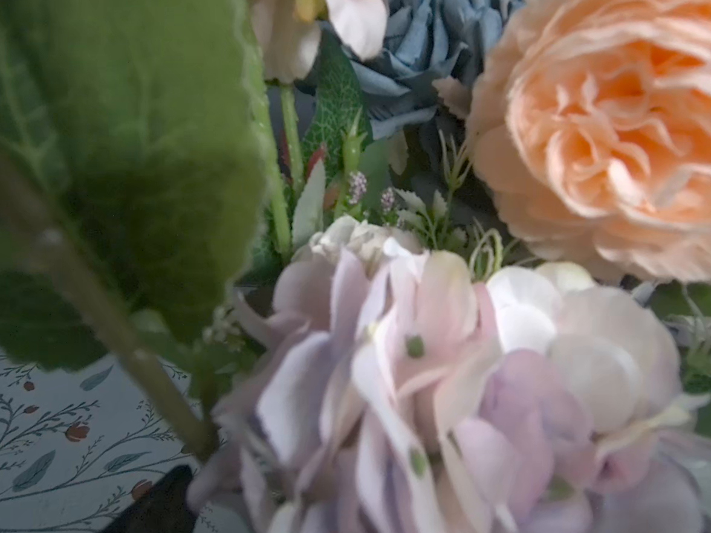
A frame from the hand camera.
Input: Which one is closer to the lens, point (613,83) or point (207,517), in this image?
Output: Looks like point (613,83).
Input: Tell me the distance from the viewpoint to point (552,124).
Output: Close to 3.2 in.
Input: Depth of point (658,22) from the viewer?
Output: The depth is 2.7 in.
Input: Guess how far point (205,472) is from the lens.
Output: About 2.9 in from the camera.
